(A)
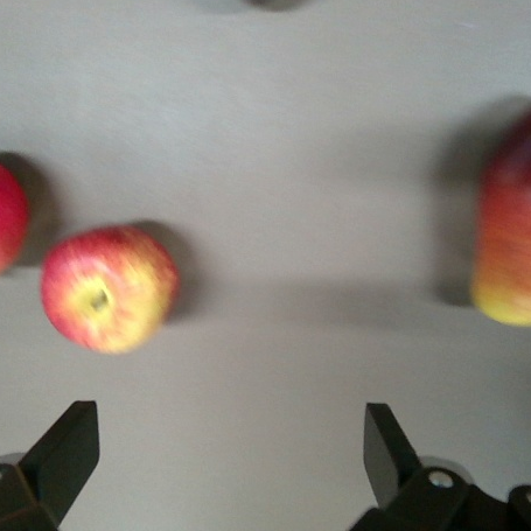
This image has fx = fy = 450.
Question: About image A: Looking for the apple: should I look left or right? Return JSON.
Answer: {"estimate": "left"}

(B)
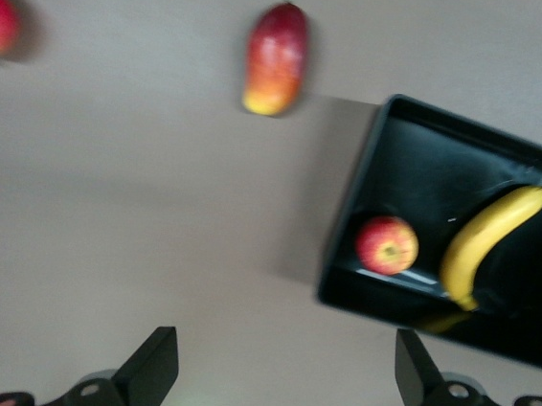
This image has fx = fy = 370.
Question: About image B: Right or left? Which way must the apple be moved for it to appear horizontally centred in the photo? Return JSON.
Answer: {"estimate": "left"}

